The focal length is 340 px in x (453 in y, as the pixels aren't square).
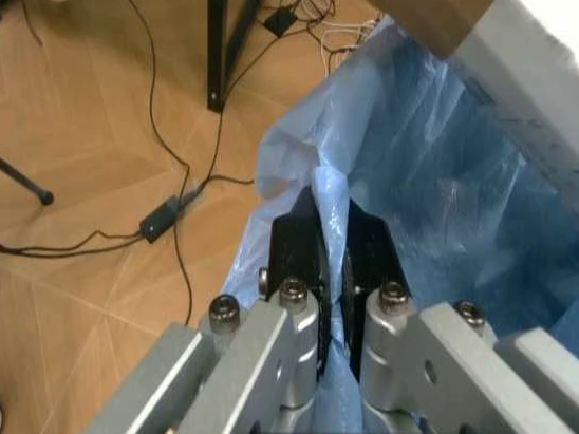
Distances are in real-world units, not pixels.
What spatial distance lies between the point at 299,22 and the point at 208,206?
0.915 m

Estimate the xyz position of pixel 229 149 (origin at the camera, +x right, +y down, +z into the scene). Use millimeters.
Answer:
(-210, -180, 1220)

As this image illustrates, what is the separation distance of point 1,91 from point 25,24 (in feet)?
0.923

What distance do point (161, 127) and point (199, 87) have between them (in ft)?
0.698

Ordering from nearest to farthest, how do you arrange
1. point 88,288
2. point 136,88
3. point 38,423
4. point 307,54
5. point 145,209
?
point 38,423 < point 88,288 < point 145,209 < point 136,88 < point 307,54

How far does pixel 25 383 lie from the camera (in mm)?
800

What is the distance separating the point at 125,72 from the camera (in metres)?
1.288

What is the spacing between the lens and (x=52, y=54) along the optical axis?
1262mm

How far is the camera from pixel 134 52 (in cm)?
134.4

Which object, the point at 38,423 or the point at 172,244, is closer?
the point at 38,423

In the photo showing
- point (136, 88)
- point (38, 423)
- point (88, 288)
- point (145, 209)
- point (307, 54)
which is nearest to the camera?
point (38, 423)

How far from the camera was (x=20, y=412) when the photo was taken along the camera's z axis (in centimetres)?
77.6

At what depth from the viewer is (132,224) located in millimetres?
1026

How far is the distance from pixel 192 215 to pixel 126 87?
19.59 inches

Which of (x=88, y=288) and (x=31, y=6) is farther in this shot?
(x=31, y=6)

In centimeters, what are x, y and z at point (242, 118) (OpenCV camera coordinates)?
(-17.6, -27.9, 129.7)

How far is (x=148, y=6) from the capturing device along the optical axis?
4.861 feet

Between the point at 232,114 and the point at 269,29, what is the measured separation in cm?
46.6

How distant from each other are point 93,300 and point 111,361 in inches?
5.49

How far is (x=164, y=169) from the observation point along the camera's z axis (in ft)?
3.710

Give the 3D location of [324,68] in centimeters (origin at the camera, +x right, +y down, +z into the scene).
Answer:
(16.0, -50.1, 152.7)

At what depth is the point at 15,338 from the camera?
83.6 centimetres

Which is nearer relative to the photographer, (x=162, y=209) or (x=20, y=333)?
(x=20, y=333)
